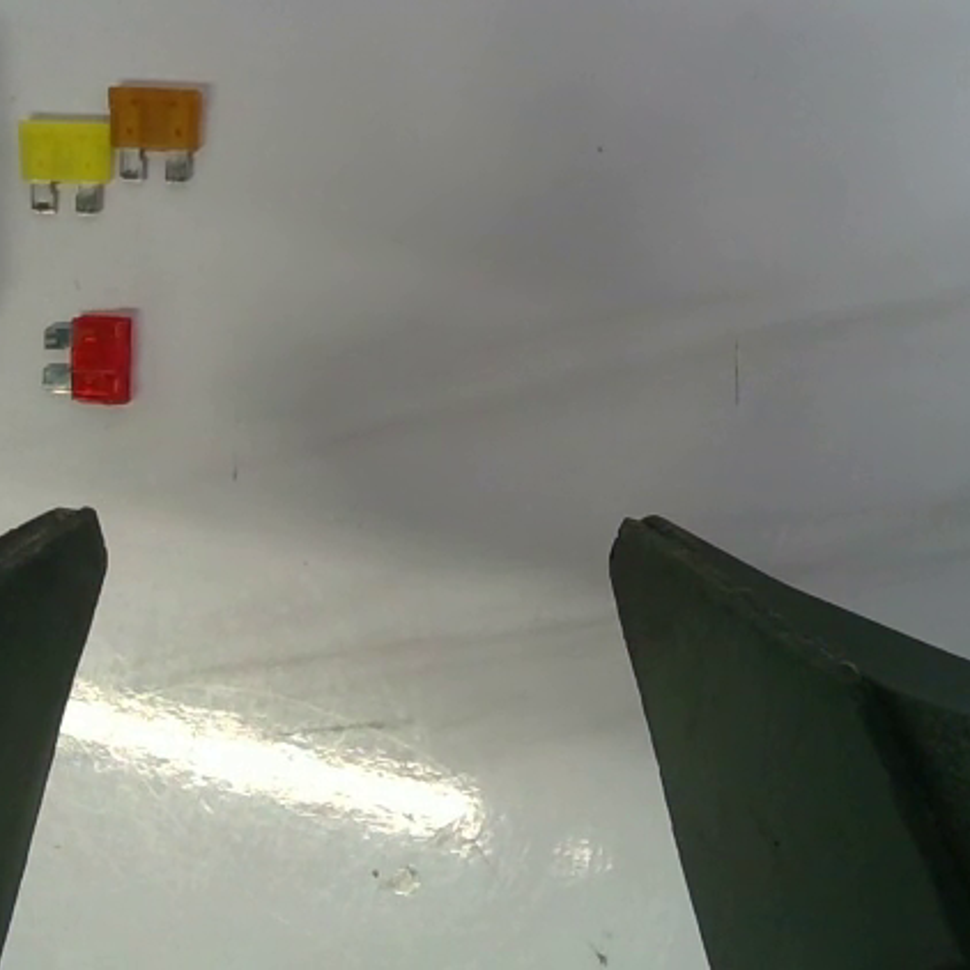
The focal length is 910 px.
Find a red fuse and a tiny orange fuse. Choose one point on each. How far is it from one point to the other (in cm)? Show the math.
Red fuse: at (99, 339), depth ≈ 19.0 cm
Tiny orange fuse: at (155, 118), depth ≈ 18.6 cm
Gap across the image ≈ 4.7 cm
Depth gap = 19.0 - 18.6 = 0.4 cm
Distance = √(gap across the image² + depth gap²) = √(4.7² + 0.4²) = 4.7 cm
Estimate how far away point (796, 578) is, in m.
0.194
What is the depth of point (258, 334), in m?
0.193
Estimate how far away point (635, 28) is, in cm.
18.5
